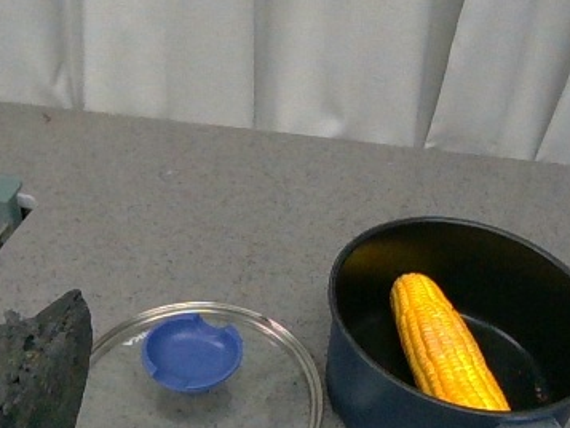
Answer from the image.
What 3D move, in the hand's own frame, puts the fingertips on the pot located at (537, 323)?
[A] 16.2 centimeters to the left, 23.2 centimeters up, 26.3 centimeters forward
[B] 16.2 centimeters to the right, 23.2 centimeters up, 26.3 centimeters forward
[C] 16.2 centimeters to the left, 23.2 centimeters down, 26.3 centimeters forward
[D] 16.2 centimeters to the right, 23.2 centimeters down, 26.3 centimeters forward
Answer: [D]
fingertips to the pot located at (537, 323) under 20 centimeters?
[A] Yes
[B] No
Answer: [B]
